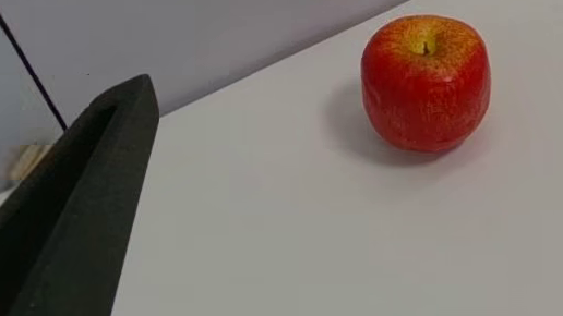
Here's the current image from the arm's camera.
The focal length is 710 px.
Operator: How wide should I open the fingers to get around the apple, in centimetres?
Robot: 7.4 cm
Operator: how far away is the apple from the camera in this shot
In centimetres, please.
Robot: 39.5 cm
